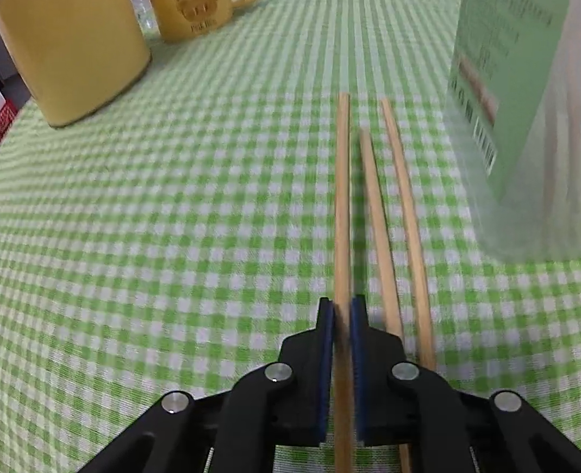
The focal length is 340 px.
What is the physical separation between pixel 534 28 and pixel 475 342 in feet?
0.443

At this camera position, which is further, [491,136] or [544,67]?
[491,136]

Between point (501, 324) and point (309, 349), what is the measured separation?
0.108 metres

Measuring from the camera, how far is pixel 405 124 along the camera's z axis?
0.211m

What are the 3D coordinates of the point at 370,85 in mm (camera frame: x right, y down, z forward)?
(60, -118, 237)

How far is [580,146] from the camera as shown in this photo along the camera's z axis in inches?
3.07

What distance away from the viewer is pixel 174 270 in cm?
17.5

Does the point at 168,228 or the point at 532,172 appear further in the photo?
the point at 168,228

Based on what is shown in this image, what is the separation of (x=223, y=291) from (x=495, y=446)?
139mm

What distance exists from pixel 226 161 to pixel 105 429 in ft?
0.576

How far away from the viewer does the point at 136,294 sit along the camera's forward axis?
6.69 inches

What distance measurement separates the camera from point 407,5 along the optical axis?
32.6cm

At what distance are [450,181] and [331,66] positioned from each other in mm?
149

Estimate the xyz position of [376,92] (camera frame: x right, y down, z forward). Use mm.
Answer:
(63, -109, 231)

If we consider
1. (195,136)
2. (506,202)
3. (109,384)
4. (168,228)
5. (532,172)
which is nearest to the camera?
(532,172)

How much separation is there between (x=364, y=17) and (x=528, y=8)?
0.289 meters

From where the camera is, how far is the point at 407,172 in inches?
7.42

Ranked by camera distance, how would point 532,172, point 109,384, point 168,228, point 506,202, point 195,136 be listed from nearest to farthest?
1. point 532,172
2. point 506,202
3. point 109,384
4. point 168,228
5. point 195,136

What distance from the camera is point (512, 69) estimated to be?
0.096 meters

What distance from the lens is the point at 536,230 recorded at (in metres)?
0.124

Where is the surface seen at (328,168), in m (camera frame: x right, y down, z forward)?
(0.022, -0.041, 0.197)

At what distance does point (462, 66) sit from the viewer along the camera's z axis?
153mm

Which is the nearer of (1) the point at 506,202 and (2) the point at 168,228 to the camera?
(1) the point at 506,202
